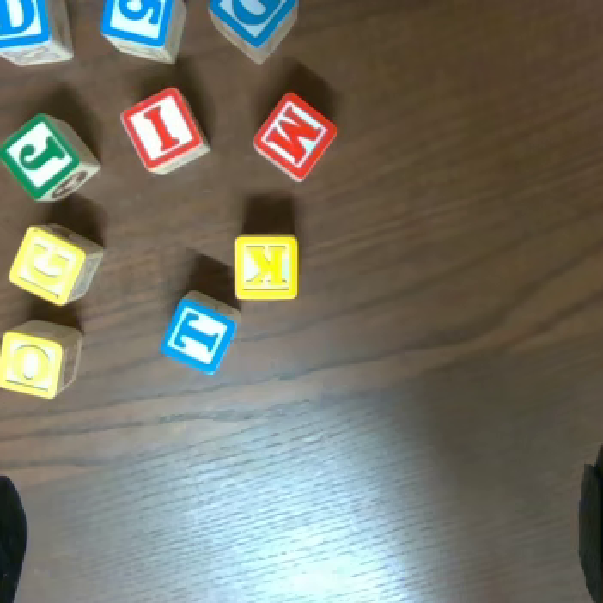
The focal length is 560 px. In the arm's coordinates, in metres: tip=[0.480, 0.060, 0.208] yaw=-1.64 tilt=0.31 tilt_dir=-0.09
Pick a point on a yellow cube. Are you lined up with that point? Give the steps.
Yellow cube: at (57, 263)
Going straight down, the gripper lands at: (289, 325)
Offset right in the image ≈ -0.114 m
Offset up in the image ≈ 0.034 m
Image right, in the arm's axes = (cos(yaw), sin(yaw)) = (cos(-1.64), sin(-1.64)) = (-0.069, -0.998)
Image up, in the arm's axes = (-sin(yaw), cos(yaw)) = (0.998, -0.069)
Move = offset right · image right + offset up · image up = -0.114 · (-0.069, -0.998) + 0.034 · (0.998, -0.069) = (0.042, 0.111) m
Goal = tip + move = (0.480, 0.060) + (0.042, 0.111) = (0.522, 0.171) m
Distance to move = √(0.042² + 0.111²) = 0.119 m
Lined up (within 0.02 m)? 0.119 ≥ 0.02, so no
